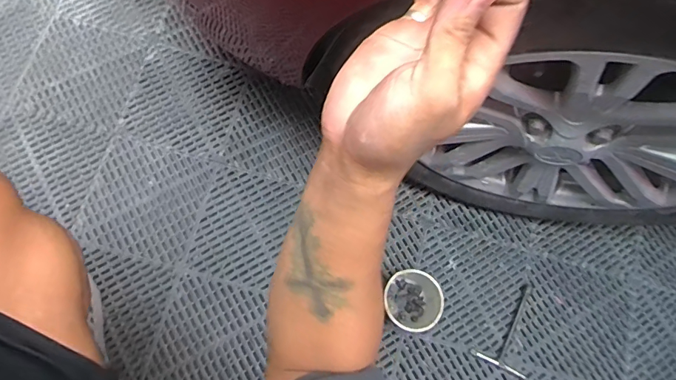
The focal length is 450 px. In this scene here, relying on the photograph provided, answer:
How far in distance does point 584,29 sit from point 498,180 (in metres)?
0.41

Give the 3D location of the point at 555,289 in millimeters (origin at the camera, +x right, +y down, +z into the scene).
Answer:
(409, 188, 839)

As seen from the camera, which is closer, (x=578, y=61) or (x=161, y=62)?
(x=578, y=61)

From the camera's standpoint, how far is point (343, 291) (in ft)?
1.11

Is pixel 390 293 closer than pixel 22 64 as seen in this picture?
Yes

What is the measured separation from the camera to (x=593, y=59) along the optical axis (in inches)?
14.80

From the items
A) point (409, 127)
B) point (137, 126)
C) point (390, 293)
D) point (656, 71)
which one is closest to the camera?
point (409, 127)

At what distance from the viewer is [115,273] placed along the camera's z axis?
78.4 centimetres

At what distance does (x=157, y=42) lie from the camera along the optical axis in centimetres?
88.0

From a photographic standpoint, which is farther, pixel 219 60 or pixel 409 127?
pixel 219 60

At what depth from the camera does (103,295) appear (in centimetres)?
77.7

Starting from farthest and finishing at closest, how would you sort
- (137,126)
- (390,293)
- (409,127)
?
(137,126) → (390,293) → (409,127)

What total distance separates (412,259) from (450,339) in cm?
15.6

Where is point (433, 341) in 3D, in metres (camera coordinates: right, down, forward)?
(0.170, 0.269, 0.791)

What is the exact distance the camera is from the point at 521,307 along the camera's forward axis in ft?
2.69

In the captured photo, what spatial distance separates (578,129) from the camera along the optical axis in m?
0.51

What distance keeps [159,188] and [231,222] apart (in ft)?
0.49

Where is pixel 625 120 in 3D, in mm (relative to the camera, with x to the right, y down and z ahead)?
(303, -74, 470)

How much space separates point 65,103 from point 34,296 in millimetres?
560

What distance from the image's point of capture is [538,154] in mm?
570

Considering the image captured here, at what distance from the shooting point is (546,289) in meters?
0.83

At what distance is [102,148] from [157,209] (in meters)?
0.16

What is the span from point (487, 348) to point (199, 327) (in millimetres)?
513
